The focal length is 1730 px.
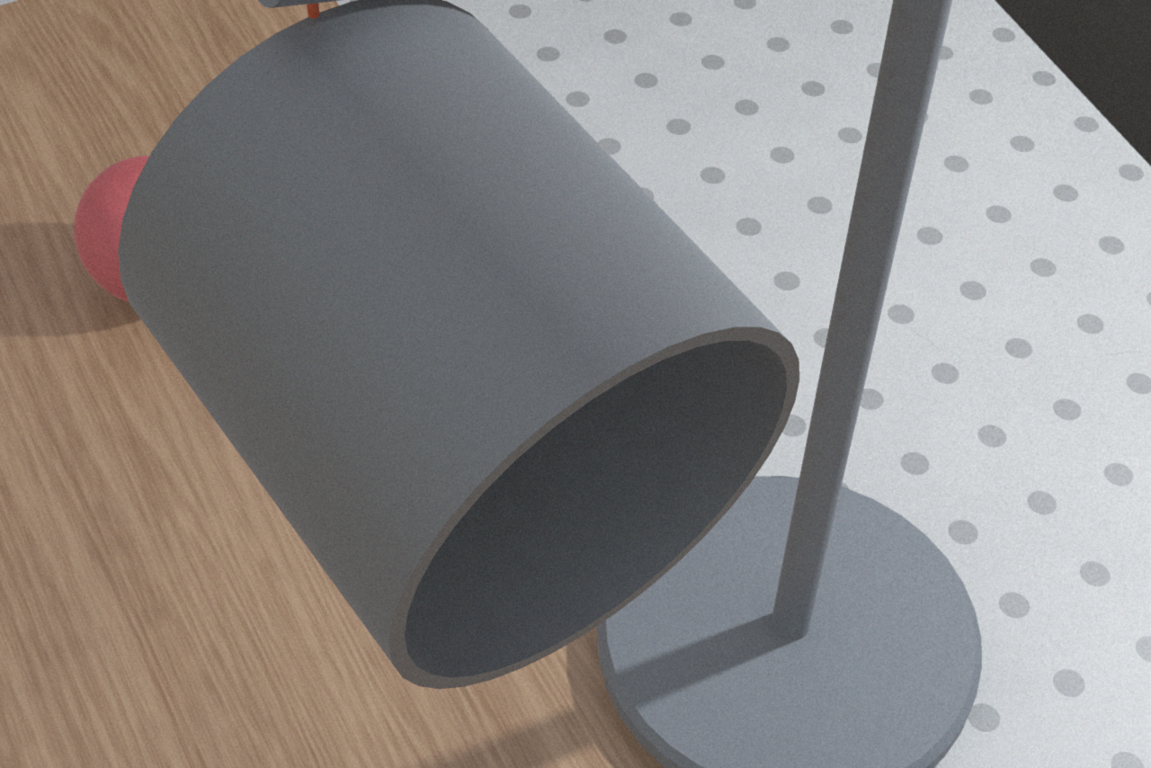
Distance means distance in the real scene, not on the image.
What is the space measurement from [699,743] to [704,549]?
0.082 meters

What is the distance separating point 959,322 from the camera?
754 millimetres

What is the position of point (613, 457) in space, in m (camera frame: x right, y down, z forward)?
(0.008, 0.014, 0.341)

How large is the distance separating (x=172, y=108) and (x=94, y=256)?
0.477 feet

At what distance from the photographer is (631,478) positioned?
1.111 ft

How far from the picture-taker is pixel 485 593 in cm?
32.8

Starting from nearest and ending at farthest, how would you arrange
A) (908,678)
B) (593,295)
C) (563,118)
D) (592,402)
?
(593,295) → (563,118) → (592,402) → (908,678)

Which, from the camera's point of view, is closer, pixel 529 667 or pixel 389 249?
pixel 389 249

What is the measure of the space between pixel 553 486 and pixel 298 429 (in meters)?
0.077

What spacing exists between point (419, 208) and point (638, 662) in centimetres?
37.4

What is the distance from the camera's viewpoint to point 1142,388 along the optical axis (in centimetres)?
73.2

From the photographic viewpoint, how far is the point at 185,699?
627 mm

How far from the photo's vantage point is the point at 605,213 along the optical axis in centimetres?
28.3

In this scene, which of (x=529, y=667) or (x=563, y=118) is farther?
(x=529, y=667)

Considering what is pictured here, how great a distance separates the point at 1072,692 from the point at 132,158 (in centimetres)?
43.1

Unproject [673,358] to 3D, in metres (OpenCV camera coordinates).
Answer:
(0.019, -0.005, 0.332)

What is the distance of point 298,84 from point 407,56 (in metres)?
0.019

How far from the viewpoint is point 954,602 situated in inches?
25.35

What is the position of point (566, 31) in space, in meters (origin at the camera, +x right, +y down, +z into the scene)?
(-0.004, -0.179, 0.878)

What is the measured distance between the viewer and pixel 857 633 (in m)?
0.634

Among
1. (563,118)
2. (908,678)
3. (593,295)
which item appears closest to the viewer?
(593,295)

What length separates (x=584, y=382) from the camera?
0.848ft

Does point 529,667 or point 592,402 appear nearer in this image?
point 592,402
